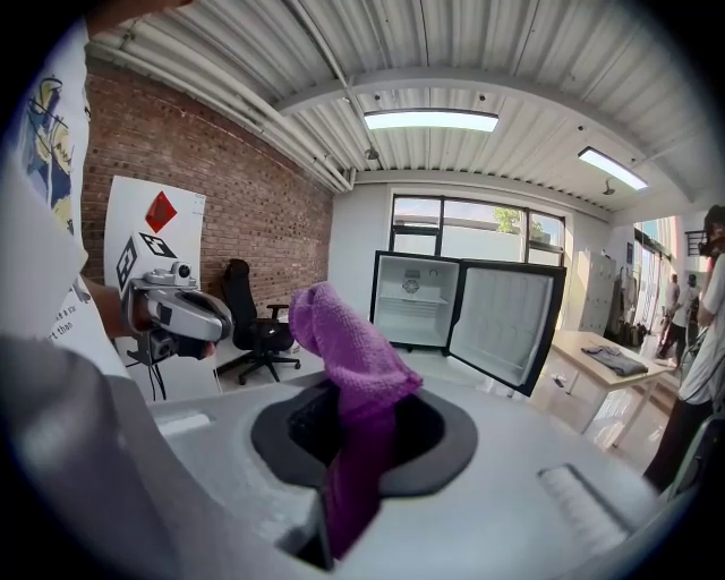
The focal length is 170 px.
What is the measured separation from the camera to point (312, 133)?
1.676 metres

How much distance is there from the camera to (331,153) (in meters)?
2.144

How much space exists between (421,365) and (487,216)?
10.339 ft

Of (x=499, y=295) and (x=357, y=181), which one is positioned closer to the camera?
(x=499, y=295)

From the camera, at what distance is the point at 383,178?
2.659 metres

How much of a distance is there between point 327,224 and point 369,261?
103.2cm

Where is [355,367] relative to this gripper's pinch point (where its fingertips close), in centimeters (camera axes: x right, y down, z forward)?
(0.0, -1.3, -2.6)

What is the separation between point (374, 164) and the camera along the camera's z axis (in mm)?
2493

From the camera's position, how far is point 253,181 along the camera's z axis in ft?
4.640

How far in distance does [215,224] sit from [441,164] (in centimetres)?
297.8

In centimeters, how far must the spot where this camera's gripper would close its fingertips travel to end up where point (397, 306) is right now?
88.7

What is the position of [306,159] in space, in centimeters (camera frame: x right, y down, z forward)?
(-79.7, -162.4, 179.9)

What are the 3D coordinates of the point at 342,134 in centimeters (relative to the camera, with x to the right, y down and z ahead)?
(-34.5, -197.3, 175.7)

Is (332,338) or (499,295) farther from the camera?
(499,295)

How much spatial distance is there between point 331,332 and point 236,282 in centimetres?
159.6

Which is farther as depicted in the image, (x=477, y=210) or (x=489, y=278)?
(x=477, y=210)

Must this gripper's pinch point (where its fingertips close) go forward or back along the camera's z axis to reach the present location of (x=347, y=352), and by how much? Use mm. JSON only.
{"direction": "back", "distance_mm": 22}

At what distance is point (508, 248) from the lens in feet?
8.451

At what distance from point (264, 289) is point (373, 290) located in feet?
5.396

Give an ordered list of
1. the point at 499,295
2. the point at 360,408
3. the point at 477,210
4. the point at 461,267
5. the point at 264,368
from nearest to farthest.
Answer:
the point at 360,408, the point at 499,295, the point at 461,267, the point at 264,368, the point at 477,210

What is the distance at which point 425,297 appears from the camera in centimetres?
94.4

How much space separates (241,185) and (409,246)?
2.652 meters

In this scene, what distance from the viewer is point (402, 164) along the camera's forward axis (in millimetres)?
2388

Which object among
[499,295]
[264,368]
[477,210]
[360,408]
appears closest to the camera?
[360,408]

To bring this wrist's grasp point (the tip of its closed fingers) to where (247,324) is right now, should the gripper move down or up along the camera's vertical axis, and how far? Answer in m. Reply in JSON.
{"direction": "down", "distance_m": 0.261}

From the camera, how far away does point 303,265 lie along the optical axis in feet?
8.174

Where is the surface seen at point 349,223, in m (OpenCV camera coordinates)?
(-0.371, -1.186, 3.062)
